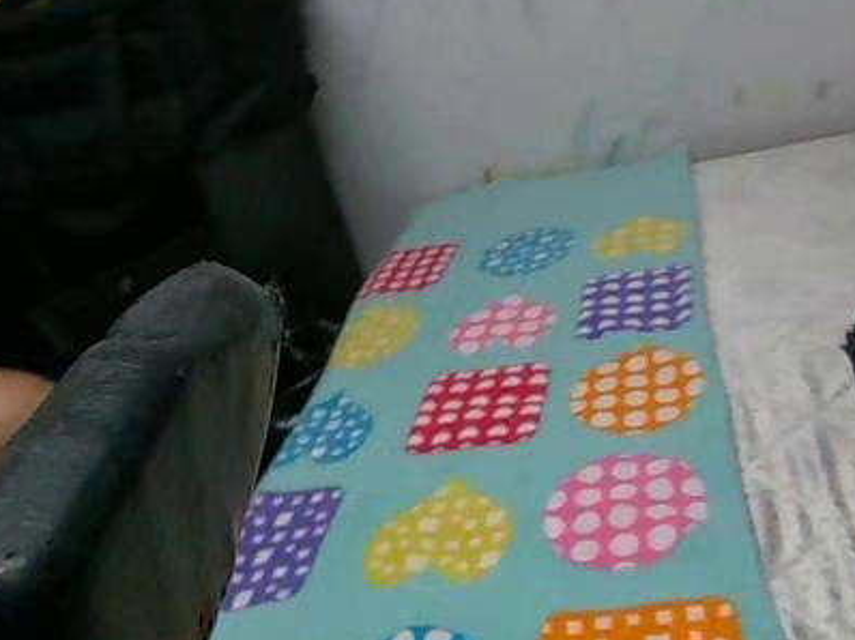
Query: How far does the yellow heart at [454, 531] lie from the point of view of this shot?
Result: Approximately 0.704 metres.
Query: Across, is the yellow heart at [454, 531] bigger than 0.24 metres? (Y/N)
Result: N
